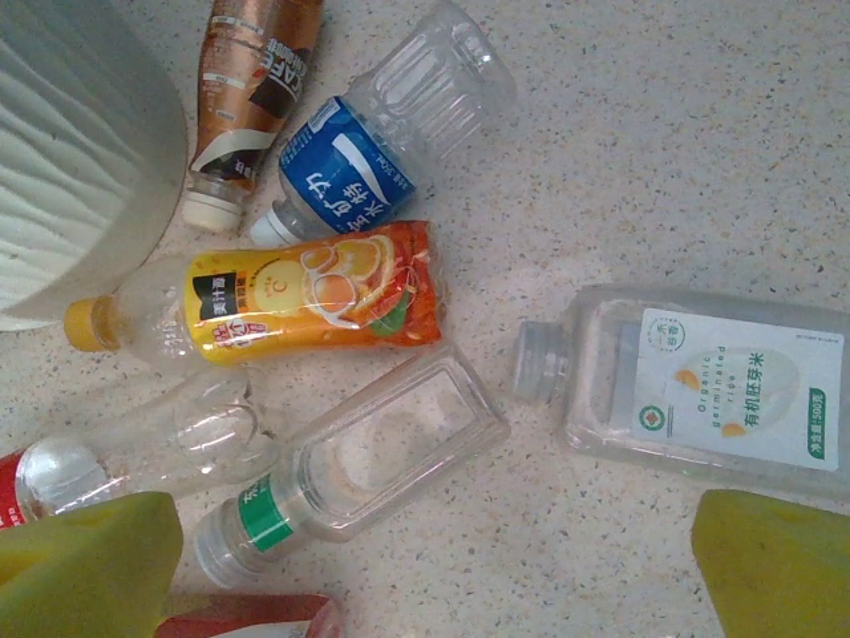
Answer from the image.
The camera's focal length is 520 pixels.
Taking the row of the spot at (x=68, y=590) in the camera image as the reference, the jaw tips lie above it.
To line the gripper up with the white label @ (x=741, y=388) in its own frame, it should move 13.8 cm to the right and 5.5 cm down.
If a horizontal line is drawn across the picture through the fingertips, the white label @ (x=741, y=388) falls above it.
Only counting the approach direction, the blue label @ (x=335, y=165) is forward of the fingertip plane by 19.9 cm.
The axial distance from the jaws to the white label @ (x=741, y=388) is 12.5 cm.
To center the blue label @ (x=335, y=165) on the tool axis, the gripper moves 4.8 cm to the left and 2.9 cm up.
